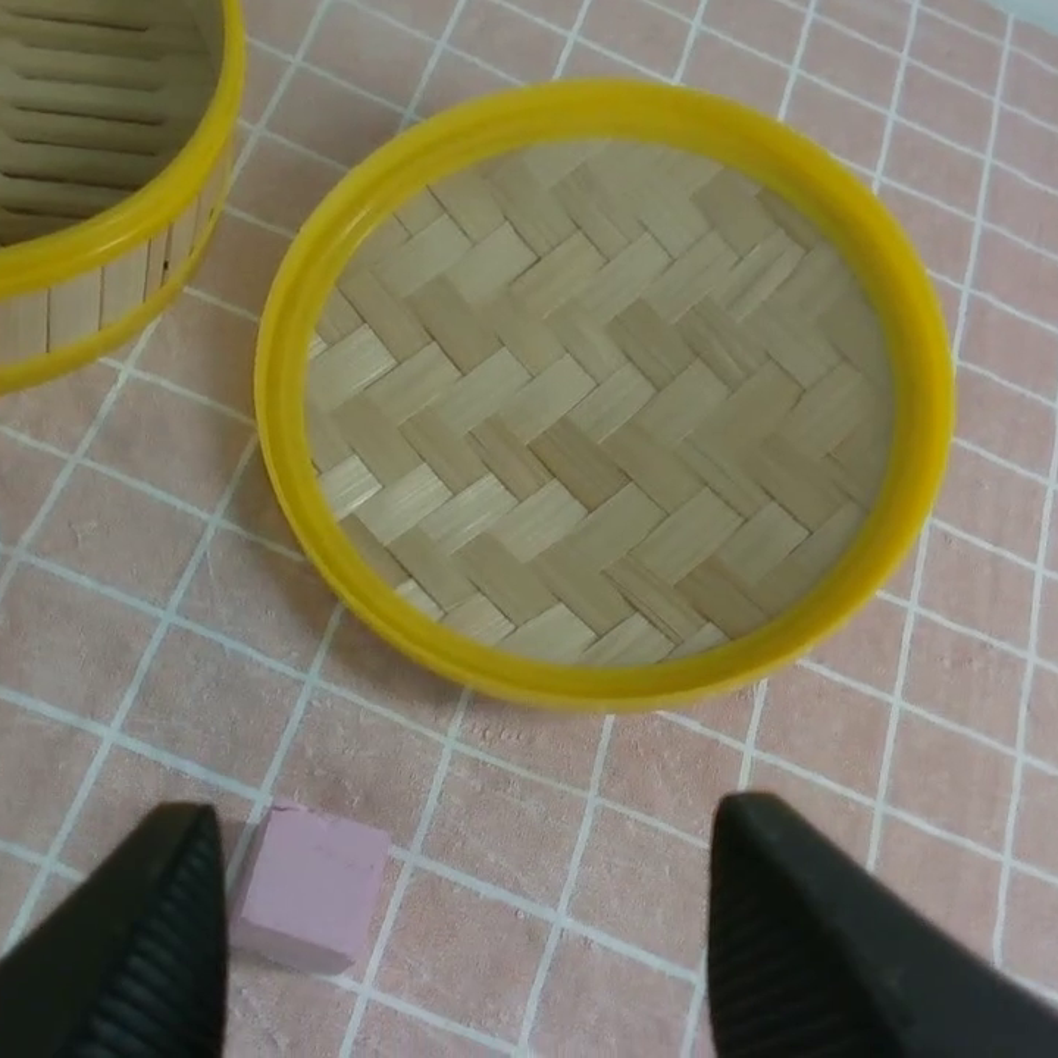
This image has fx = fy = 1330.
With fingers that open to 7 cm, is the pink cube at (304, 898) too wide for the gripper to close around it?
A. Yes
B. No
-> B.
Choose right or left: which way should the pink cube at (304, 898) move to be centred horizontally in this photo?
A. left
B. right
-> B.
